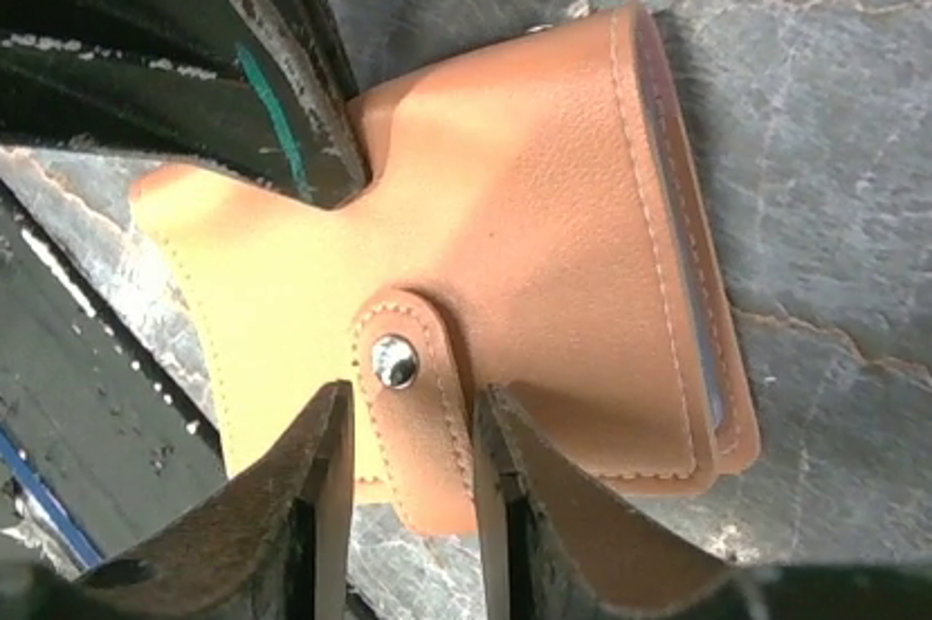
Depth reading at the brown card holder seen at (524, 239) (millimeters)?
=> 143
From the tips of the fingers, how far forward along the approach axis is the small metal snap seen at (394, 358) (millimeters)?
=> 11
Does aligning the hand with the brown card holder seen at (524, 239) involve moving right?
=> yes
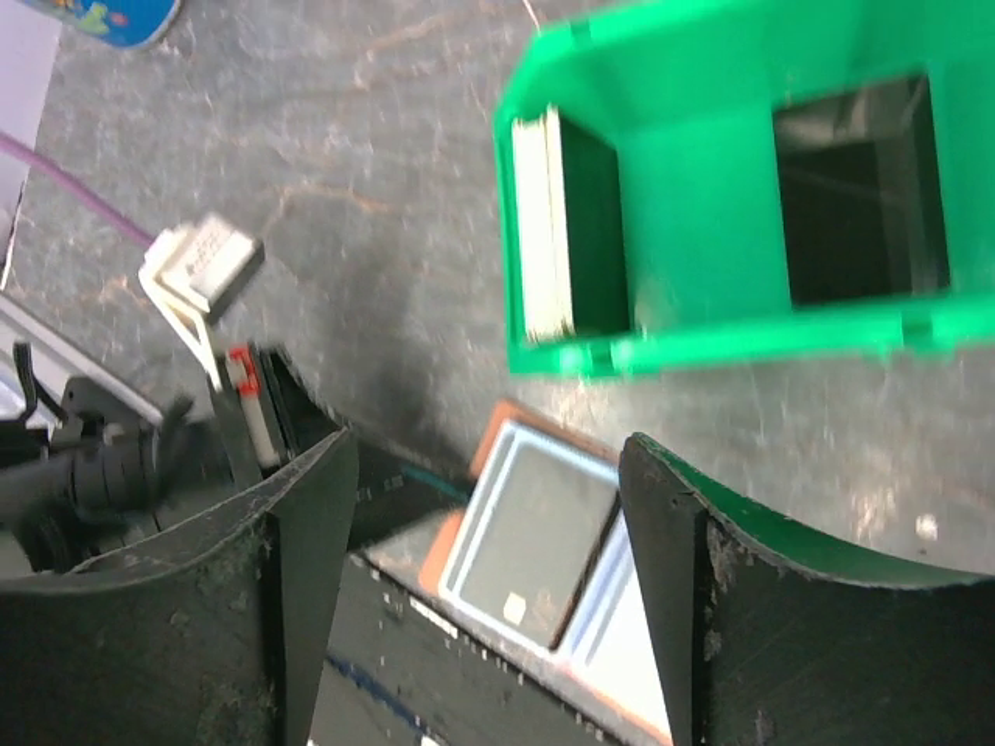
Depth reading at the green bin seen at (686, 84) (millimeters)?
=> 236
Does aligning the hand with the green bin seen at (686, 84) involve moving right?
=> yes
